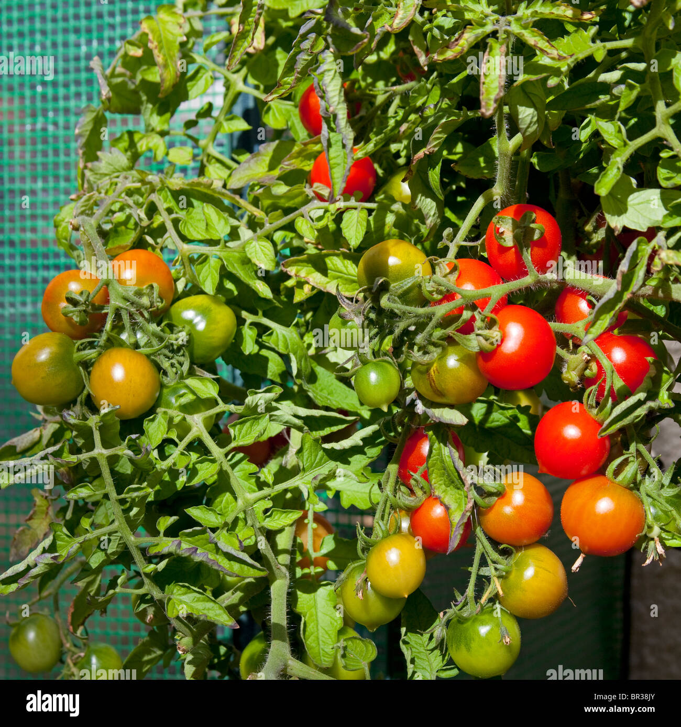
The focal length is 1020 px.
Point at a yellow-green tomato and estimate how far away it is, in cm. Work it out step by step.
Location: (450, 377)
Endpoints: (411, 379), (483, 376)
Size in the image = sqrt((483 - 411)^2 + (379 - 376)^2) = 72 px
True size ≈ 2.7 cm
Distance = focal length * true size / size in the image = 1020 * 2.7 / 72 = 38.2 cm
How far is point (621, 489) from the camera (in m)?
0.390
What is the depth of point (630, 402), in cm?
37.0
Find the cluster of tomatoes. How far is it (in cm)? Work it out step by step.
Location: (118, 362)
Endpoints: (11, 365), (234, 315)
Size in the image = sqrt((234 - 11)^2 + (365 - 315)^2) = 229 px
True size ≈ 9.7 cm
Distance = focal length * true size / size in the image = 1020 * 9.7 / 229 = 43.2 cm
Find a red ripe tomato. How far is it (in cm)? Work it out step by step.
Location: (519, 349)
Endpoints: (503, 388), (536, 311)
Size in the image = sqrt((536 - 503)^2 + (388 - 311)^2) = 84 px
True size ≈ 3.1 cm
Distance = focal length * true size / size in the image = 1020 * 3.1 / 84 = 37.6 cm
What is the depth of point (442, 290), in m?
0.387
